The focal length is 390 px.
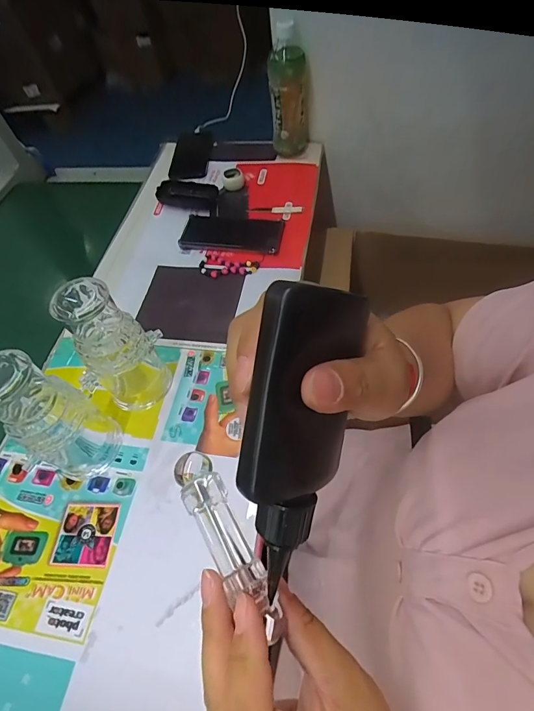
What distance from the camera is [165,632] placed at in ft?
1.18

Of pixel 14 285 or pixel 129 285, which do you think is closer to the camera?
pixel 129 285

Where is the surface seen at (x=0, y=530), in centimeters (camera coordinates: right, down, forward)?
(-28.9, 19.0, 42.0)

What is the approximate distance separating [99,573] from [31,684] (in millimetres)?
95

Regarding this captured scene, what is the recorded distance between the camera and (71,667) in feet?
1.15

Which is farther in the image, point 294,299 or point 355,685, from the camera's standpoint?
point 355,685

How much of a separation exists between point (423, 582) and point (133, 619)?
0.28 metres

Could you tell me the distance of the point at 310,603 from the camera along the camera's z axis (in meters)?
0.41

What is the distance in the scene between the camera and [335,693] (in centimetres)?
17.3

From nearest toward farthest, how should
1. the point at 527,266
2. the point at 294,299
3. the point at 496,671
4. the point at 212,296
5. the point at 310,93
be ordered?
1. the point at 294,299
2. the point at 496,671
3. the point at 212,296
4. the point at 310,93
5. the point at 527,266

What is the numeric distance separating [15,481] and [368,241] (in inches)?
28.41

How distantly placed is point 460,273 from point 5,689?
3.026ft

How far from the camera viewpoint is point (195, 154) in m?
0.79

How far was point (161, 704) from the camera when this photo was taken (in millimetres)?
328

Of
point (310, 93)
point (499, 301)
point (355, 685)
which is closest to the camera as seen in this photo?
point (355, 685)

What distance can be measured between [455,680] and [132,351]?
0.37 meters

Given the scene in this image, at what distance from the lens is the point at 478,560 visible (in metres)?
0.23

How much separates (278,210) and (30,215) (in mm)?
534

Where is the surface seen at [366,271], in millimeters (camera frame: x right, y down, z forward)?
(218, -184, 849)

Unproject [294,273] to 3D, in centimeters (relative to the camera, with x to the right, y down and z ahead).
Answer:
(4.2, -12.6, 59.3)

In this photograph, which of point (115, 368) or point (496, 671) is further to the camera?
point (115, 368)

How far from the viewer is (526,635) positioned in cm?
19.9

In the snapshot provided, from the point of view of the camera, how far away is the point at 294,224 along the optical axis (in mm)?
670
